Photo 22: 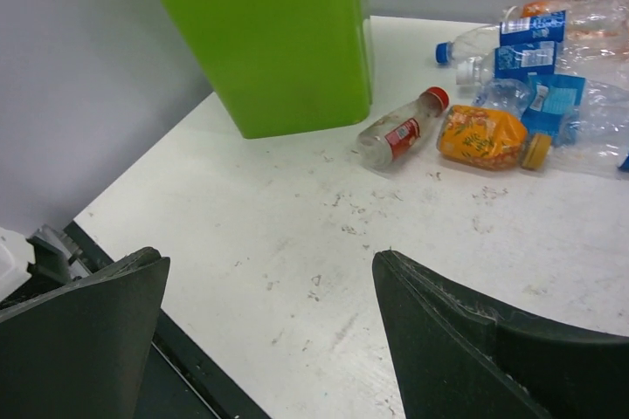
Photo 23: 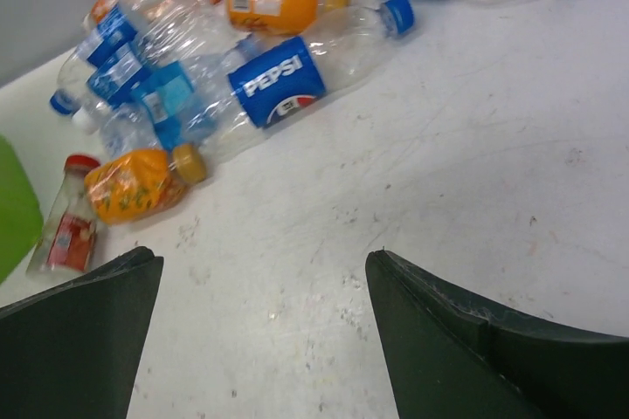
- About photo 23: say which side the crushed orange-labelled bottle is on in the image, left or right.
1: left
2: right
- 1
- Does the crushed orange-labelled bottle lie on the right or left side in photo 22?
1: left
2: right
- 2
